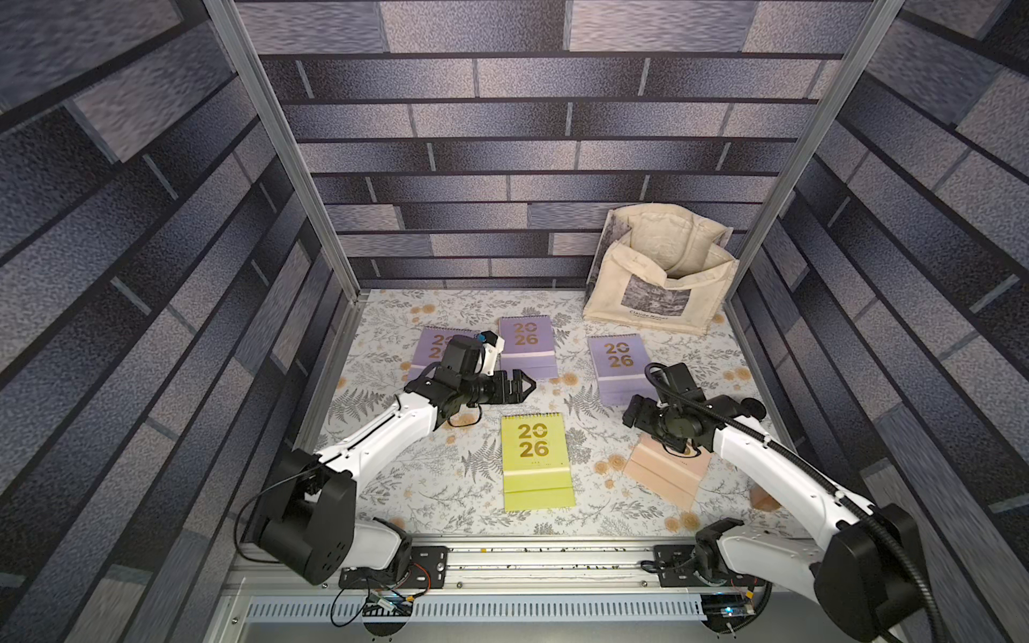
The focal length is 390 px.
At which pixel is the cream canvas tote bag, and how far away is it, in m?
(663, 265), 1.151 m
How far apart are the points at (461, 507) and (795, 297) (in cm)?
93.5
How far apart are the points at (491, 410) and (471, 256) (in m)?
0.473
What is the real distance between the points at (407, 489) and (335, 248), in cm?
69.8
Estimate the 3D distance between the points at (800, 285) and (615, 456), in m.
0.609
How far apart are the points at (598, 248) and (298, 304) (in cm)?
81.1
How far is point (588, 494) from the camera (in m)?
0.847
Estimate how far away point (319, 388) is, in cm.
107.4
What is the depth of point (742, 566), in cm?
60.3
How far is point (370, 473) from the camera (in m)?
0.487
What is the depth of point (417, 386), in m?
0.627
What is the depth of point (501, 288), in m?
1.280
